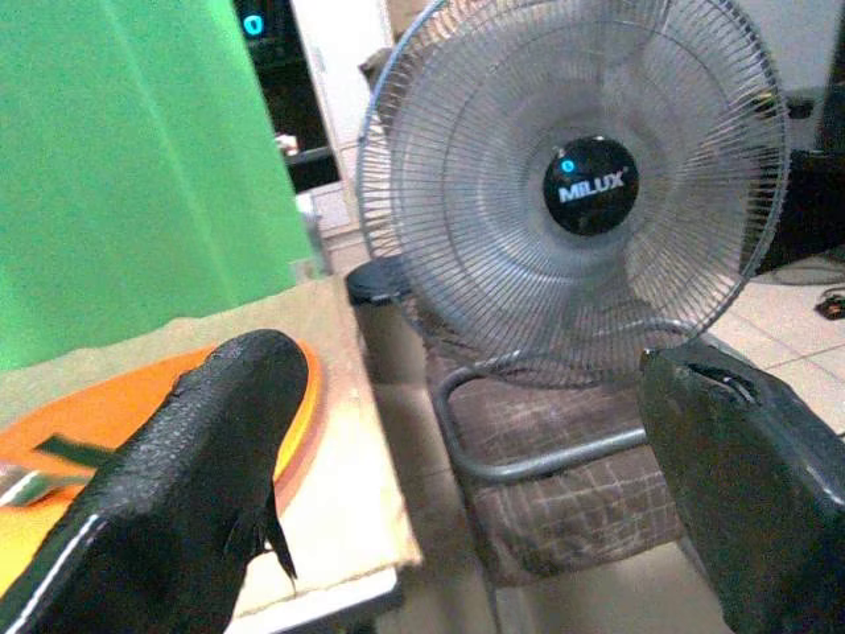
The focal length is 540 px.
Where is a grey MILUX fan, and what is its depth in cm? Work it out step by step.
Pixel: (573, 159)
Opposite edges: (358, 193), (783, 193)
Apparent size = 783 − 358 = 425 px
Physical size ≈ 39.1 cm
Depth = focal length × physical size ÷ apparent size = 540 × 39.1 ÷ 425 = 49.7 cm
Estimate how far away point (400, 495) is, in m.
0.26
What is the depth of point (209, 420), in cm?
6.8
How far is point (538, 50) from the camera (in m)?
0.47
